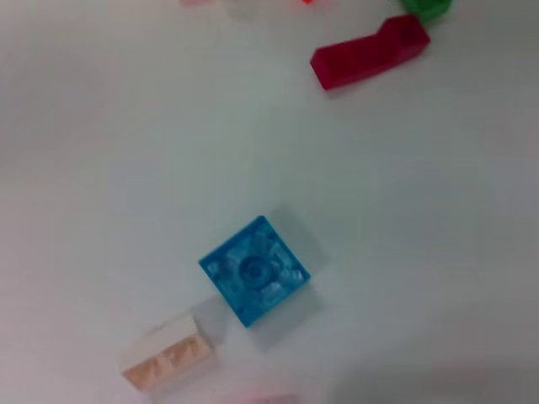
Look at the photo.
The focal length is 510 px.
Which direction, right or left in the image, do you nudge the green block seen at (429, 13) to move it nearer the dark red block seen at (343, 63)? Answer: left
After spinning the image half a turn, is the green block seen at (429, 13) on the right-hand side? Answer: no
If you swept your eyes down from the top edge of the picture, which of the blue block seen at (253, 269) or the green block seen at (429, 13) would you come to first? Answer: the green block
